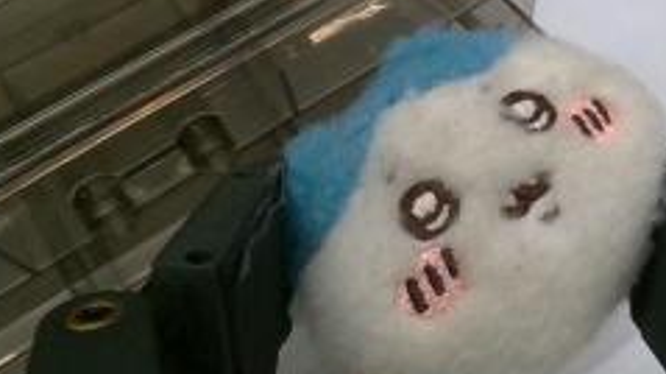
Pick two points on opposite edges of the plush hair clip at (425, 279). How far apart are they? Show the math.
True span ≈ 4.4 cm
Endpoints: (296, 284), (635, 272)
Span in pixels = √((635 - 296)² + (284 - 272)²) = 339 px
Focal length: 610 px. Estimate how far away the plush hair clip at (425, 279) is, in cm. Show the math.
Distance = focal length × true span / span in pixels = 610 × 4.4 / 339 = 7.9 cm
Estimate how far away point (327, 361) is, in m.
0.076
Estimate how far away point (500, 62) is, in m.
0.084
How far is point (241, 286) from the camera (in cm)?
7.1
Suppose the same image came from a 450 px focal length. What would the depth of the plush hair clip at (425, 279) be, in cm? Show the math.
Distance = focal length × true span / span in pixels = 450 × 4.4 / 339 = 5.8 cm
